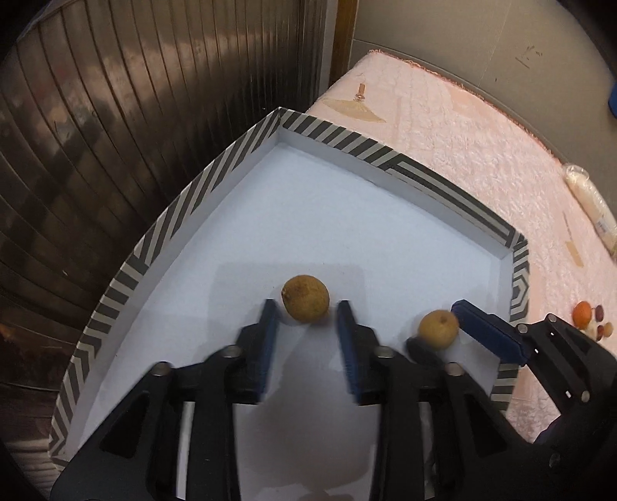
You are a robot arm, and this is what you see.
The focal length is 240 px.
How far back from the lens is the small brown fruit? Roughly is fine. Maybe 11 centimeters.
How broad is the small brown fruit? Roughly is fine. Probably around 2 centimeters.
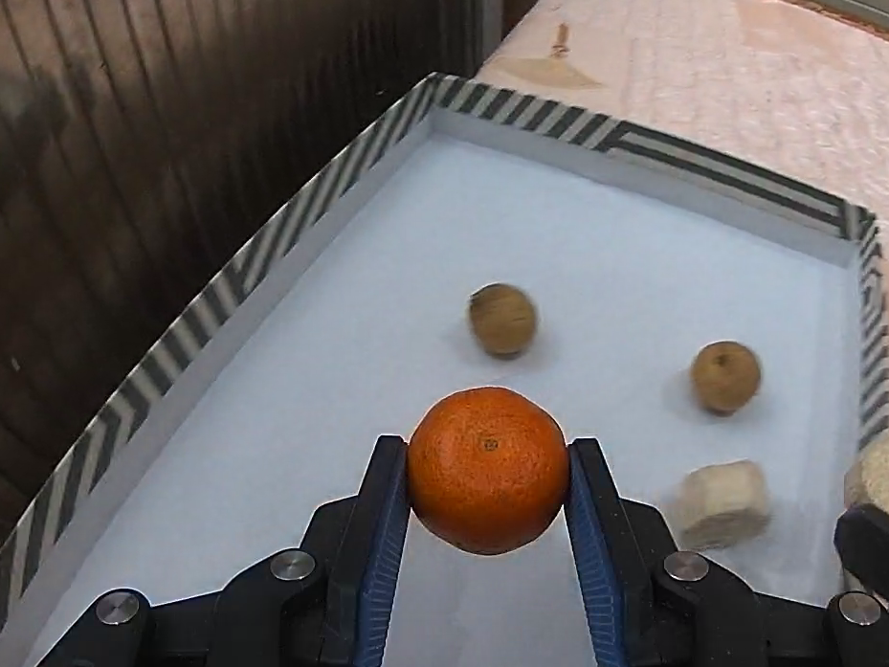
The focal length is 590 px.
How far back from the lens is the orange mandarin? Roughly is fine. Maybe 11 centimeters.
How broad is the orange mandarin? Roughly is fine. Probably around 3 centimeters.
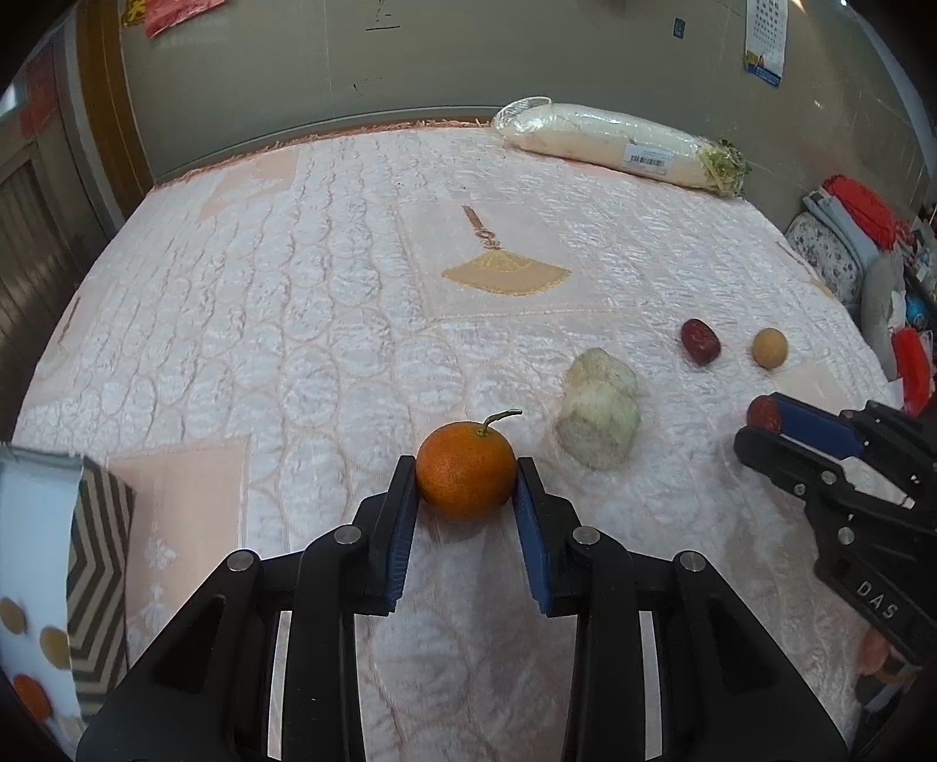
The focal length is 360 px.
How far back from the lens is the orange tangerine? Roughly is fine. Maybe 10 centimeters.
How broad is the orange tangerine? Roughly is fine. Probably around 3 centimeters.
